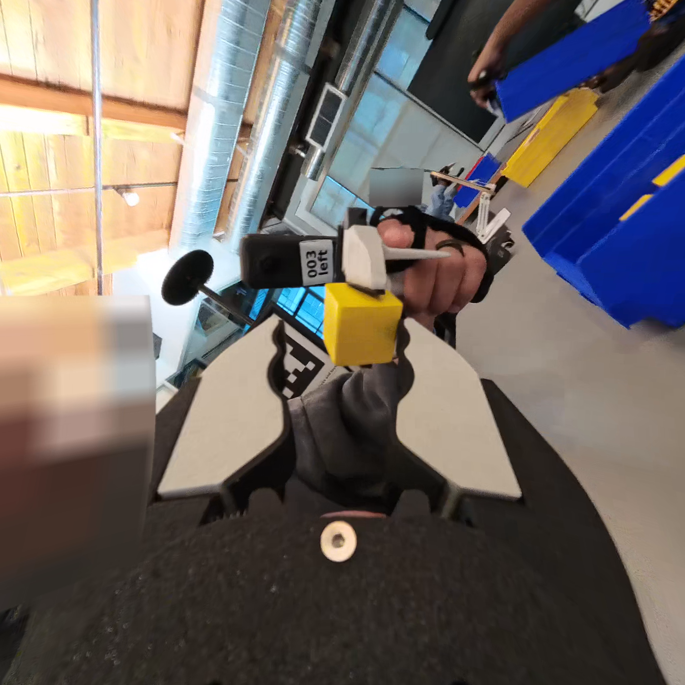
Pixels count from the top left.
| proximity winner the spot at pixel (x=534, y=69) vs the spot at pixel (x=629, y=494) | the spot at pixel (x=629, y=494) |
| camera range to the spot at pixel (x=437, y=184) | 209.0 cm |
| straight-line distance the spot at pixel (x=442, y=395) to the spot at pixel (x=201, y=244) | 382.0 cm |
| the spot at pixel (x=442, y=395) z distance from camera | 8.5 cm |
| the spot at pixel (x=228, y=483) distance to camera | 6.2 cm |
| the spot at pixel (x=201, y=244) camera distance | 332.6 cm |
